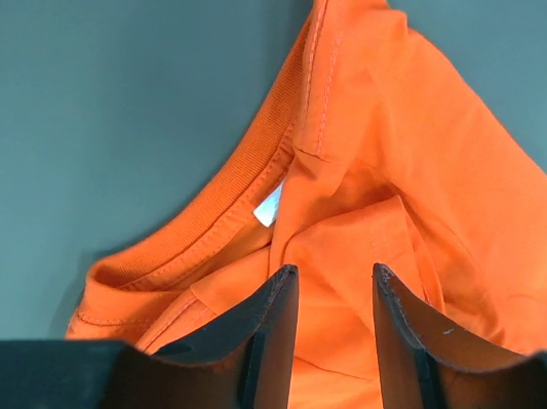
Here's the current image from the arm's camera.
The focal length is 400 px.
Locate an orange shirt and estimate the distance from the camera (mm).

[460, 181], 212 millimeters

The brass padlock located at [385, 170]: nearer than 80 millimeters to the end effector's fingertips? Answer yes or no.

can't see any brass padlock

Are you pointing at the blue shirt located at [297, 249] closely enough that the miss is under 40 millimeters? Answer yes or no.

no blue shirt in view

